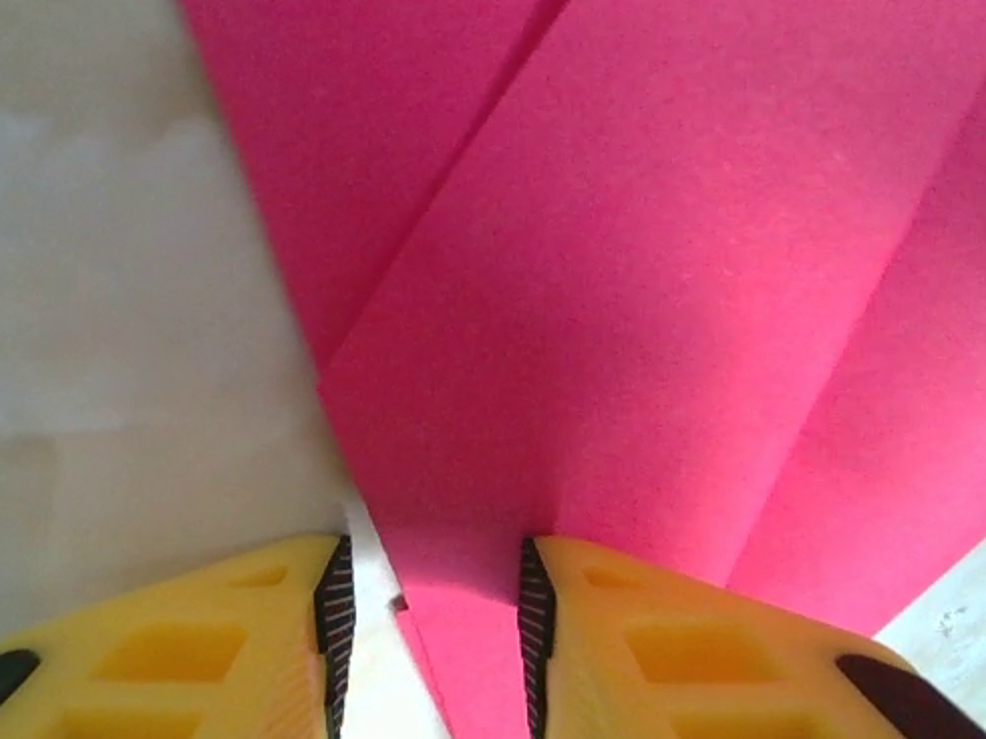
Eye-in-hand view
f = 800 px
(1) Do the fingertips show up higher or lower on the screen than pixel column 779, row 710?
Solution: higher
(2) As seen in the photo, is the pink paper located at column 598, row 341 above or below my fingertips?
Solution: above
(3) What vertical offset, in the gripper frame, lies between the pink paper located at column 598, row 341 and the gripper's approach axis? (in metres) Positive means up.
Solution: +0.023
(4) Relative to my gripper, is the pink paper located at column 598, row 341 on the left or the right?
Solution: right
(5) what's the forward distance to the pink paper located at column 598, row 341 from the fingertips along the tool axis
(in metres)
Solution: 0.014
